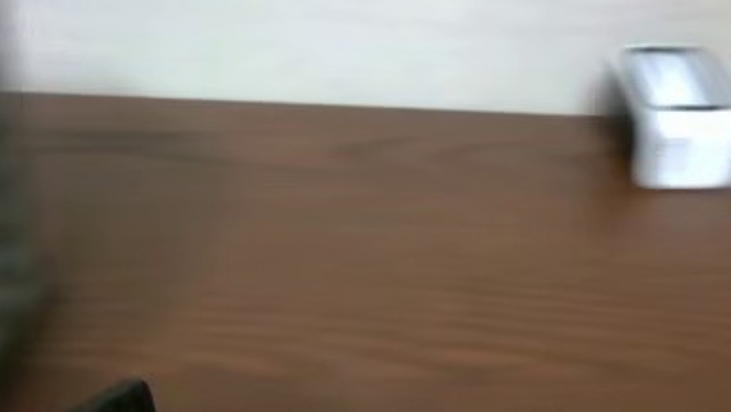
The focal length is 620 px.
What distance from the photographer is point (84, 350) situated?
0.337 m

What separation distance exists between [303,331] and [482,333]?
10.0 cm

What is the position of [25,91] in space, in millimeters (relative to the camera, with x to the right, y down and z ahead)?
(-316, -108, 621)

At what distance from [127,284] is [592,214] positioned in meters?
0.318

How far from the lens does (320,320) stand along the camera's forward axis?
355mm

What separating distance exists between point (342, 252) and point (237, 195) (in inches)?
4.18

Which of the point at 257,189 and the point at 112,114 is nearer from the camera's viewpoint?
the point at 257,189

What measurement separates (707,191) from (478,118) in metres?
0.218

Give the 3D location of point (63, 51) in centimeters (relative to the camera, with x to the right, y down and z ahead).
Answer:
(-27.5, -14.2, 60.3)

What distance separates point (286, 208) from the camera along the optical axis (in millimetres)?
451

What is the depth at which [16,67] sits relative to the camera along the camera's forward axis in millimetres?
615

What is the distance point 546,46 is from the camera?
56.4 centimetres

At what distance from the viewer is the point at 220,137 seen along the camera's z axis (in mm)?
546

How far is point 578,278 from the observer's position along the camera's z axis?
1.254 ft

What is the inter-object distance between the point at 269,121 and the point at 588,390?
1.230ft

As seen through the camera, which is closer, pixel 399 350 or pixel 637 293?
pixel 399 350

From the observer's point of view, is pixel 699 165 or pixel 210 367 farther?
pixel 699 165

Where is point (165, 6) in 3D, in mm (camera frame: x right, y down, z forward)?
(-177, -179, 575)

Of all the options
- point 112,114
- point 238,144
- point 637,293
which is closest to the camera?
point 637,293

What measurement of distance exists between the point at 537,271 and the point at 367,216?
127 mm

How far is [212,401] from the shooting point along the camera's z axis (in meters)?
0.307

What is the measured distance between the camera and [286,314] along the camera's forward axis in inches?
14.10

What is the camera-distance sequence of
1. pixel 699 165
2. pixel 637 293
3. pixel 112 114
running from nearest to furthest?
pixel 637 293 < pixel 699 165 < pixel 112 114
